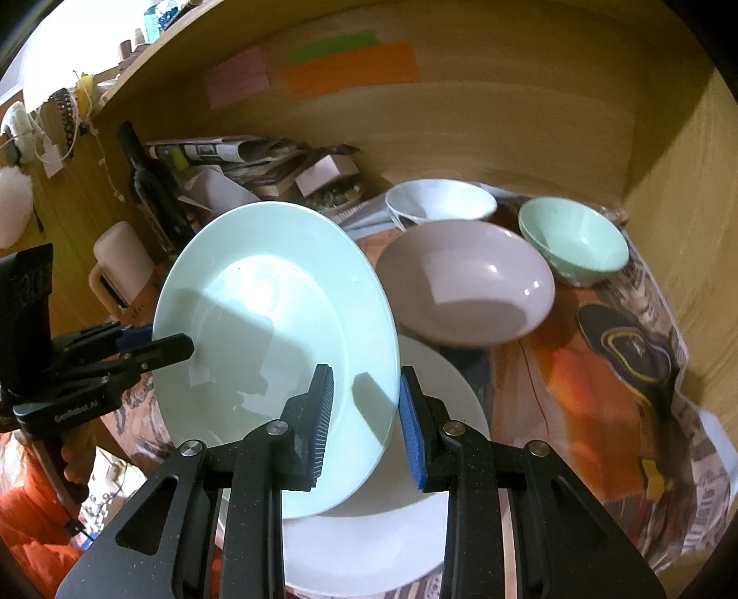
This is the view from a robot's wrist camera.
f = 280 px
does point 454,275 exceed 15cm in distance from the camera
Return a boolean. true
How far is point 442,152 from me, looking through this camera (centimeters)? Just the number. 36
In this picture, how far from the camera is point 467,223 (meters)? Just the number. 0.27
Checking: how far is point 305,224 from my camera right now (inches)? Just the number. 5
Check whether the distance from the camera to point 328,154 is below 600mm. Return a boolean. true
